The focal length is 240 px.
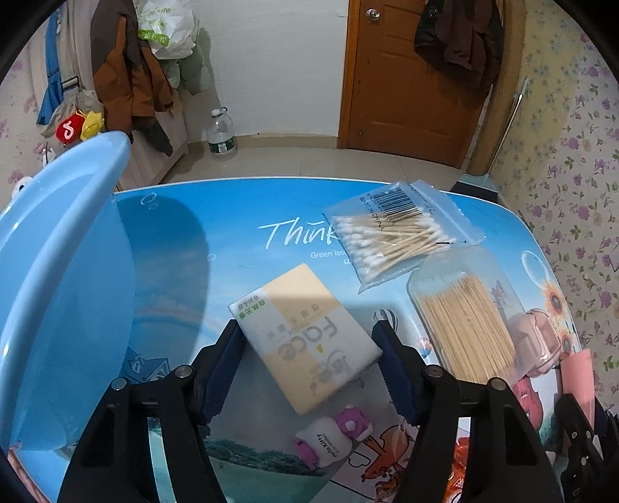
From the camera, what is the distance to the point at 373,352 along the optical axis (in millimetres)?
95

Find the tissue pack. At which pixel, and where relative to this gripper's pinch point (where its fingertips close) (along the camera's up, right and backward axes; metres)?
[306,343], offset (0.000, -0.001, 0.031)

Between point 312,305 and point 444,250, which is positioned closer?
point 312,305

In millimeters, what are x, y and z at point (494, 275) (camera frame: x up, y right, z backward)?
(-11, 159, -158)

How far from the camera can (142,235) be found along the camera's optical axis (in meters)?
0.177

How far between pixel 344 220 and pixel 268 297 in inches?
3.34

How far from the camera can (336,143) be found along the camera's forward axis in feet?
4.481

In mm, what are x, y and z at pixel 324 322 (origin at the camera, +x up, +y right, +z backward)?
(-27, 7, -105)

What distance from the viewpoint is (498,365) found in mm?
104

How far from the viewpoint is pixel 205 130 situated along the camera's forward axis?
128.6 cm

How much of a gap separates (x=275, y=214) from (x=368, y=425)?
0.531ft

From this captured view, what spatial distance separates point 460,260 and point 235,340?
17.1 centimetres

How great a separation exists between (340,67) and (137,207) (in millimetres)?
1312

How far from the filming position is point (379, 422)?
0.320 ft

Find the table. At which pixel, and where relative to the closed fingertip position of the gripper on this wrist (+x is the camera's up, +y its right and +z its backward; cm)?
[217,248], offset (4.5, -6.8, -3.7)

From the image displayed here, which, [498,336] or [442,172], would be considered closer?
[498,336]

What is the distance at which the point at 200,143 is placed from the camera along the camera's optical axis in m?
1.347

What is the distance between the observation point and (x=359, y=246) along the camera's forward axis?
0.153 metres

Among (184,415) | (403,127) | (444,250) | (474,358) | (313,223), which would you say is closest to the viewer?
(184,415)
